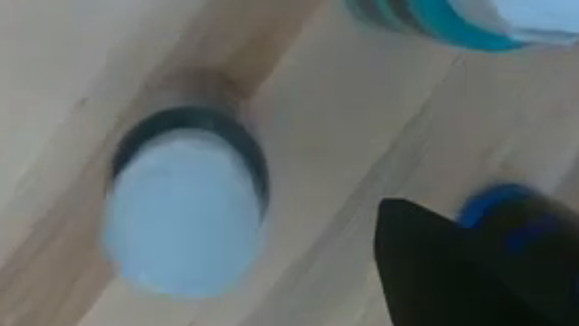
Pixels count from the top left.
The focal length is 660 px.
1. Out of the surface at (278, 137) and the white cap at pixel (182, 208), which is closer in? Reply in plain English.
Comparing how far the surface at (278, 137) and the white cap at pixel (182, 208) are from the camera, the nearer is the white cap at pixel (182, 208).
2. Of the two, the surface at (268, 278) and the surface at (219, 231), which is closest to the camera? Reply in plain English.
Between the surface at (268, 278) and the surface at (219, 231), the lens is nearest to the surface at (219, 231).
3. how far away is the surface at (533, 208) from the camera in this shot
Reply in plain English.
The estimated depth of the surface at (533, 208) from the camera is 199mm.
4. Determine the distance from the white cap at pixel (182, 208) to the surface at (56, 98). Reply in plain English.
The 3D distance between the white cap at pixel (182, 208) and the surface at (56, 98) comes to 109mm.
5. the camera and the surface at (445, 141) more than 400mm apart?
No
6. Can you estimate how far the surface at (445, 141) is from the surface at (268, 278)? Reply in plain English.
The direct distance between the surface at (268, 278) and the surface at (445, 141) works out to 71mm.
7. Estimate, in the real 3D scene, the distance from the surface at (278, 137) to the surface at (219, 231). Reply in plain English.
The direct distance between the surface at (278, 137) and the surface at (219, 231) works out to 101mm.
